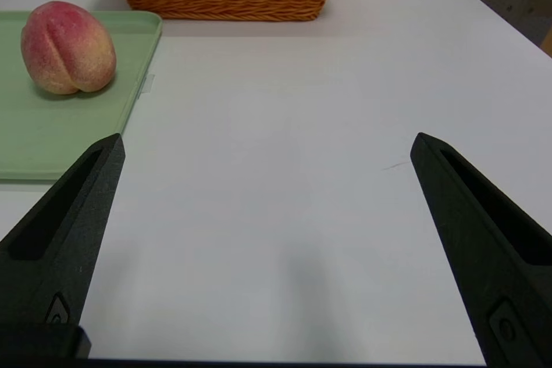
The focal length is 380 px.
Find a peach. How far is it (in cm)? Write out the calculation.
Location: (66, 40)
Endpoints: (63, 2), (72, 93)
Apparent size = √((72 - 63)² + (93 - 2)²) = 91 px
Physical size ≈ 7.1 cm
Distance from the camera = focal length × physical size / apparent size = 380 × 7.1 / 91 = 29.6 cm
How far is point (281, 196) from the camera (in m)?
0.247
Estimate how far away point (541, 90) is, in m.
0.339
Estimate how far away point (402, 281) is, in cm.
20.2
